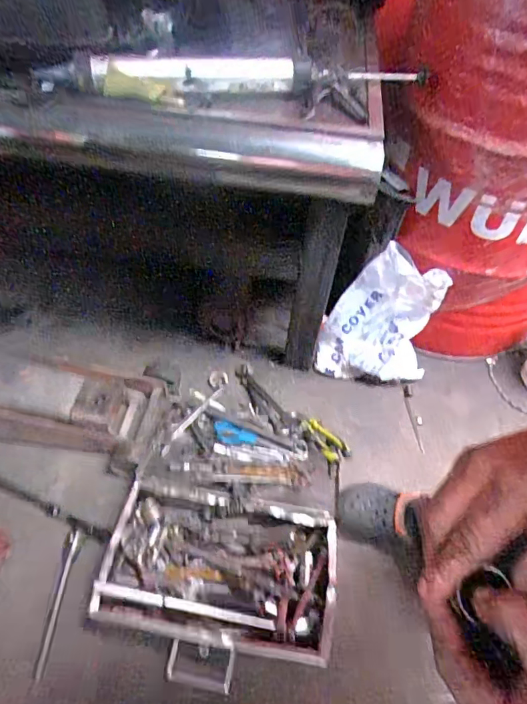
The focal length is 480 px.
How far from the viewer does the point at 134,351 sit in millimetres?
1234

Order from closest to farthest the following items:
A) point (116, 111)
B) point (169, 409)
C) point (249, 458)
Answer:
point (116, 111) < point (249, 458) < point (169, 409)

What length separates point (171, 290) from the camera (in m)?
1.153

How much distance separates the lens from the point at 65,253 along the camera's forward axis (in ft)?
3.479

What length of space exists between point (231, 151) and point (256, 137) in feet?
0.159

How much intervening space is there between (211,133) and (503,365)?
3.419ft

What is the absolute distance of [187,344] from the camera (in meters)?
1.262

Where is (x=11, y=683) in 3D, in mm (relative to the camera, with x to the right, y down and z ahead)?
(-417, 548, 789)

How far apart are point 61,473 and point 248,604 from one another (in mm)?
490

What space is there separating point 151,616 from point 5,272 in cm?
79.1

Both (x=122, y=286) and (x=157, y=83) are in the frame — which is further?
(x=122, y=286)

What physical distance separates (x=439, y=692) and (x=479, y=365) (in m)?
0.825

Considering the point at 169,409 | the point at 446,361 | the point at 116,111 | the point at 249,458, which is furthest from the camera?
the point at 446,361

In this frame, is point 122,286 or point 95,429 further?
point 122,286

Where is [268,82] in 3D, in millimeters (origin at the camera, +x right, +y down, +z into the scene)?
(9, -500, 886)

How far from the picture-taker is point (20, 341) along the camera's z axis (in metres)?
1.177

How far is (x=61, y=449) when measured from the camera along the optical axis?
3.425ft

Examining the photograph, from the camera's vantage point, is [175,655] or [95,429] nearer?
[175,655]

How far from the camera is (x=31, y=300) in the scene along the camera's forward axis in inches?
44.48

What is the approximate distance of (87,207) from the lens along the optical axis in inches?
38.00

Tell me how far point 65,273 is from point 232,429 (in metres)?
0.526

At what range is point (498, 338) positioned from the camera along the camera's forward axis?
1.350 meters

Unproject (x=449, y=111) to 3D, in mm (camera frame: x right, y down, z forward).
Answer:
(367, -475, 942)
